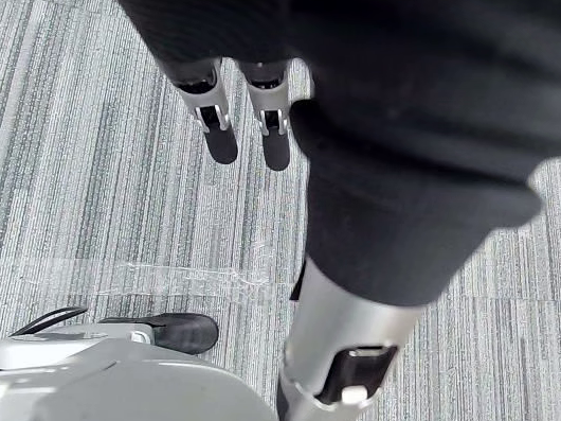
**Say which is more distant from the camera: the point at [548, 303] or the point at [197, 249]. Return JSON.**
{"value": "point at [548, 303]"}

**Say which is more distant from the camera: the point at [91, 374] or the point at [167, 414]. Return JSON.**
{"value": "point at [91, 374]"}

**Say which is more distant from the camera: the point at [177, 420] or the point at [227, 364]. Return JSON.**
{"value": "point at [227, 364]"}

**I need the actual distance from the point at [416, 284] to the point at [548, 303], not the on-screen one. Use metres. Return JSON.**
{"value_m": 0.967}

